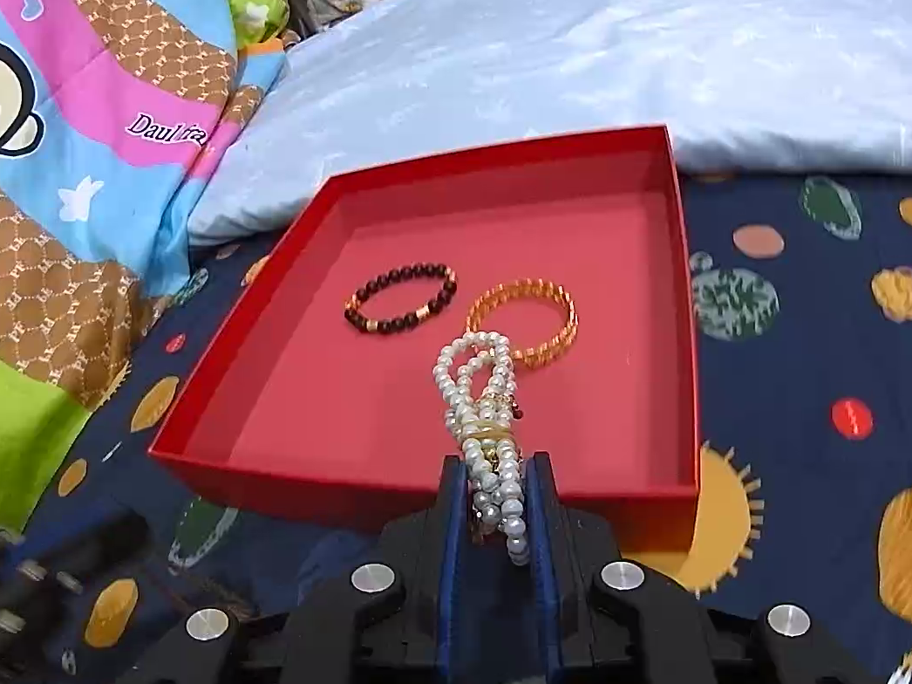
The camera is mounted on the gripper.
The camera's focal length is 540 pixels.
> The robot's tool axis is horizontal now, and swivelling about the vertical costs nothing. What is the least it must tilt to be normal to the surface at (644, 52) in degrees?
87
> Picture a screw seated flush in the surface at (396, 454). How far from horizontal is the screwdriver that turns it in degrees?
88
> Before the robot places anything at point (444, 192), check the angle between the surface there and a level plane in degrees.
84
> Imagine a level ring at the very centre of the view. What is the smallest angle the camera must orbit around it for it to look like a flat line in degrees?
42
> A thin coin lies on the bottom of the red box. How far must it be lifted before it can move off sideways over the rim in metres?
0.048
